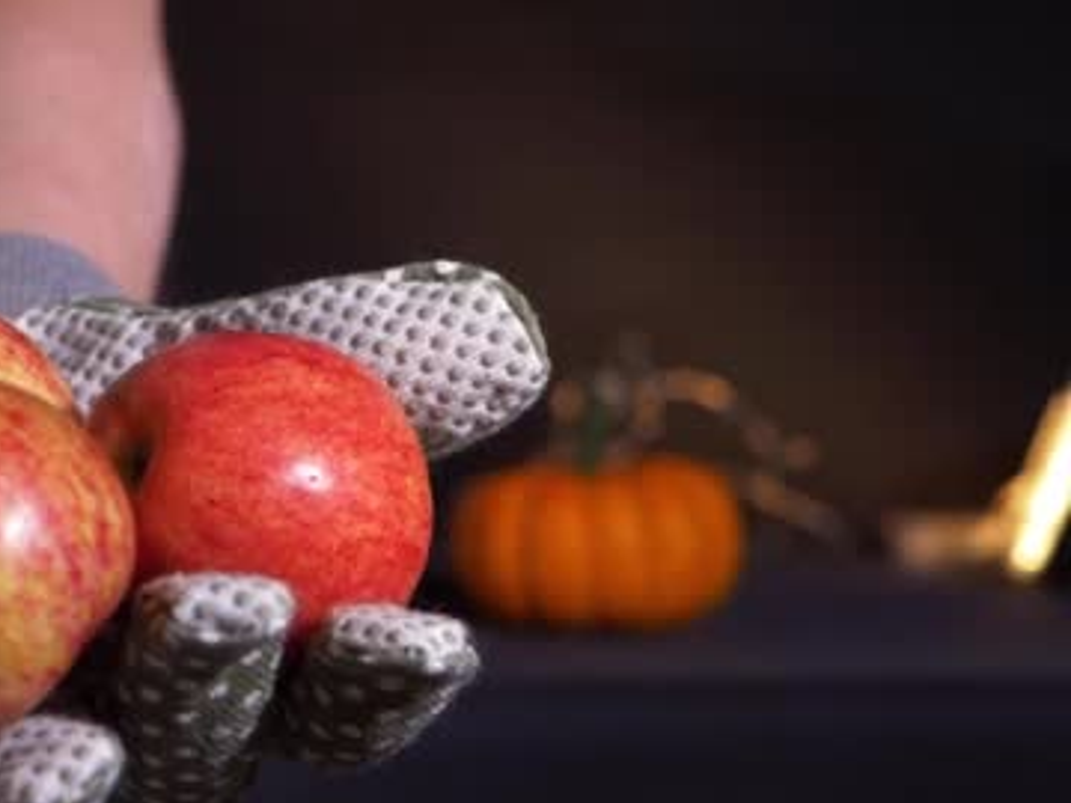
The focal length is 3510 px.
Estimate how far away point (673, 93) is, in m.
1.590
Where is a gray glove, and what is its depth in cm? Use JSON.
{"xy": [233, 626], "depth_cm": 62.5}
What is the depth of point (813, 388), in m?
1.629
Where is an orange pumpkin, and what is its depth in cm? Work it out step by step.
Pixel: (599, 542)
Endpoints: (450, 545), (742, 539)
Apparent size = sqrt((742 - 450)**2 + (545 - 539)**2) = 292 px
Physical size ~ 11.6 cm
Distance from the camera = focal length * physical size / apparent size = 3510 * 11.6 / 292 = 139.4 cm
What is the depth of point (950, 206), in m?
1.603
